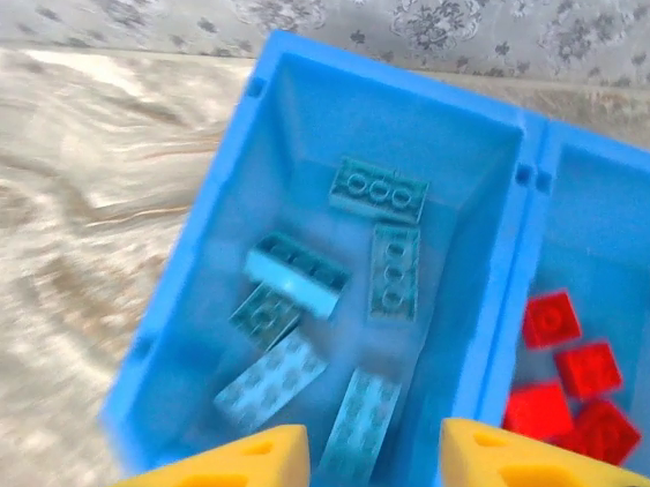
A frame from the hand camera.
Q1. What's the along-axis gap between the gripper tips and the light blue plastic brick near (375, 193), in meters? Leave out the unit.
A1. 0.239

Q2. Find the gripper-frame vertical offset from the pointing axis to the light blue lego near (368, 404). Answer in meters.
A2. down 0.122

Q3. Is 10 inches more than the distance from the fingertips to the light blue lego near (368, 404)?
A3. yes

